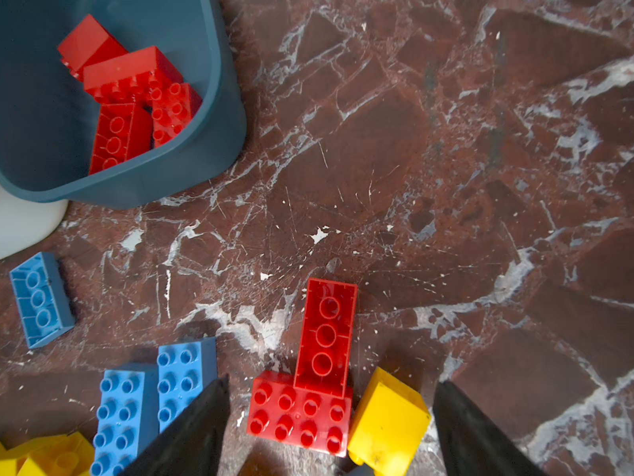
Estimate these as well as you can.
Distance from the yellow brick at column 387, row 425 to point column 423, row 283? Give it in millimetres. About 83mm.
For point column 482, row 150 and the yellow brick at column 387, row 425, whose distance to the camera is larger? Point column 482, row 150.
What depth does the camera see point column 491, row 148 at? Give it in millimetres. About 187mm.
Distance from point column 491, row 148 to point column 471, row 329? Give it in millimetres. About 119mm.
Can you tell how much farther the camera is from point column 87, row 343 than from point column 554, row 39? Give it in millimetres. About 32mm.
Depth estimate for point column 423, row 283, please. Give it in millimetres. About 181mm.
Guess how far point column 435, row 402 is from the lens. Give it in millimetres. About 91mm.
